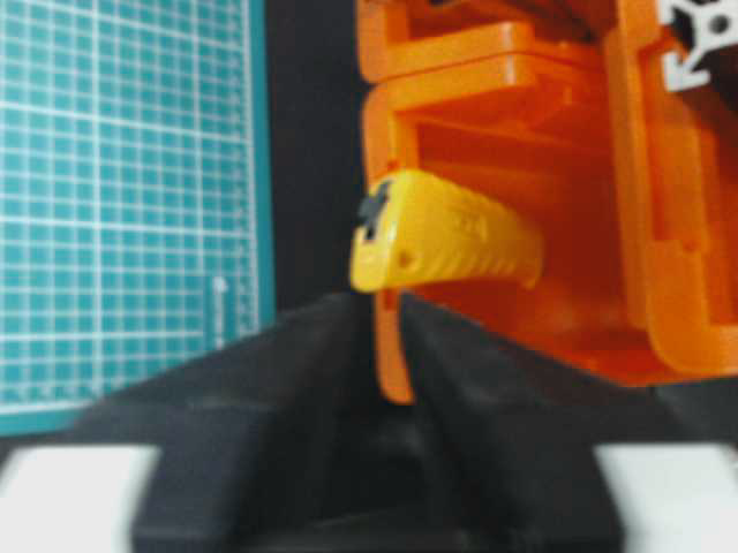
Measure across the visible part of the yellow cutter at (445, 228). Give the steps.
True size ~ 3.1 cm
Endpoints: (444, 180), (447, 280)
Apparent size = sqrt((447 - 444)**2 + (280 - 180)**2) = 100 px
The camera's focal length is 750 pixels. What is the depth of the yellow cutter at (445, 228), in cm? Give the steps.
Distance = focal length * true size / apparent size = 750 * 3.1 / 100 = 23.2 cm
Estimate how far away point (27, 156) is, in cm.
31.1
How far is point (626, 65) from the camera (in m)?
0.174
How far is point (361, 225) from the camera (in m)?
0.209
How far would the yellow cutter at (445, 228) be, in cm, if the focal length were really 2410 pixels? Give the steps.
Distance = focal length * true size / apparent size = 2410 * 3.1 / 100 = 74.7 cm
